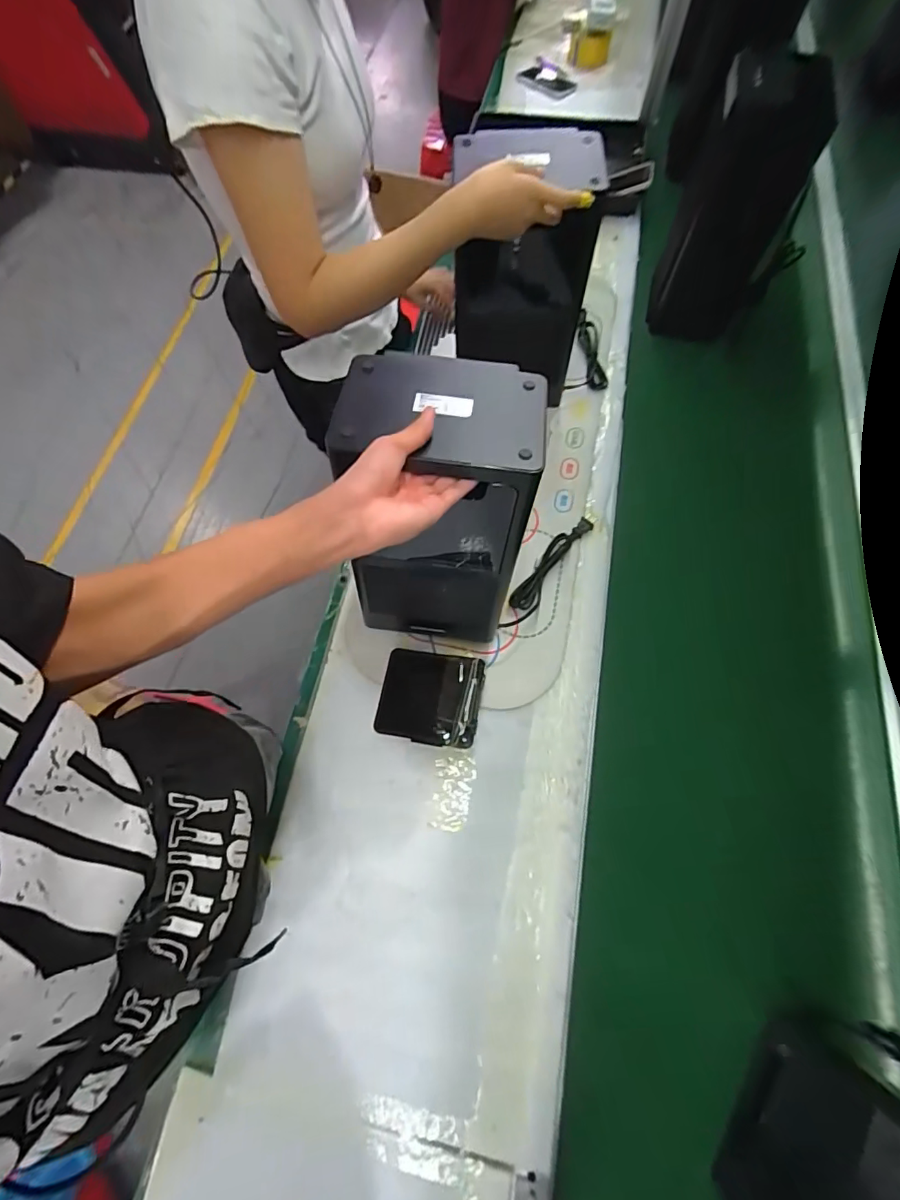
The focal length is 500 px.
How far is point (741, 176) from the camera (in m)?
0.77
